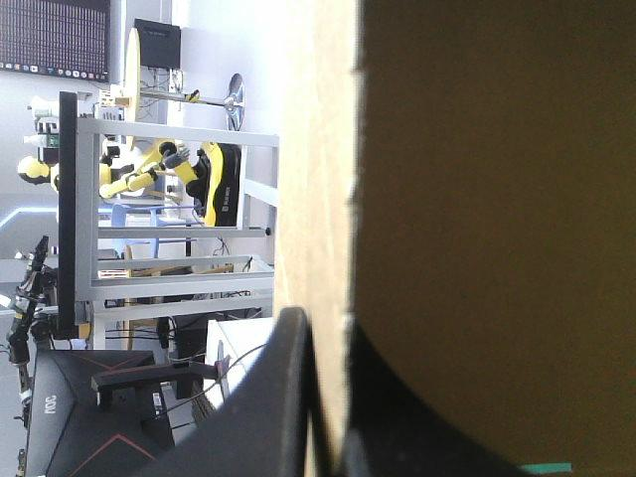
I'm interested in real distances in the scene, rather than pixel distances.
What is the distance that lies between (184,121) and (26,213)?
1666mm

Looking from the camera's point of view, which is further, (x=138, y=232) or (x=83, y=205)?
(x=138, y=232)

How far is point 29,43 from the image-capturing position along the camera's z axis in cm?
520.7

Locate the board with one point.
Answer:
(477, 199)

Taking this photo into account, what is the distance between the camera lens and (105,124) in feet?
5.32

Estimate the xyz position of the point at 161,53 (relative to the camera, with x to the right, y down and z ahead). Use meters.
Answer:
(-1.646, -1.738, 5.342)

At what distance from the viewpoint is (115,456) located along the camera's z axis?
1318mm

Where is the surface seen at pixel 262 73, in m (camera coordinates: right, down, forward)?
(-0.321, -0.884, 3.085)

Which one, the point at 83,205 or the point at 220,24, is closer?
the point at 83,205

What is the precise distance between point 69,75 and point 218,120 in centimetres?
251.8

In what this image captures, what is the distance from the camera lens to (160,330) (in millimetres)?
2467

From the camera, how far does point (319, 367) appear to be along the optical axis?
96mm

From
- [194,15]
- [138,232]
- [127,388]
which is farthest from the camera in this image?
[194,15]

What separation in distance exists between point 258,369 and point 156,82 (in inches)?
227.38

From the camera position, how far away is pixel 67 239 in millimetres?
1602

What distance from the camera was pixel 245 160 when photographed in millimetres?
3236

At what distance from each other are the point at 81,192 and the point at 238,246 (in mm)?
2143

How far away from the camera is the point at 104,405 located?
1474 millimetres
